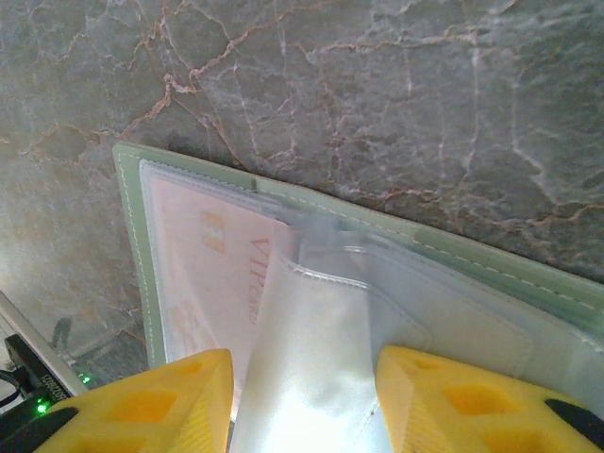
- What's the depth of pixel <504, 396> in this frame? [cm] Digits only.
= 6.6
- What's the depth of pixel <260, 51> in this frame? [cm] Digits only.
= 8.9
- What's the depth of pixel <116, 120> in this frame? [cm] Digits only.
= 13.5
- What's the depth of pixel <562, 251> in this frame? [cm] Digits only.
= 6.4
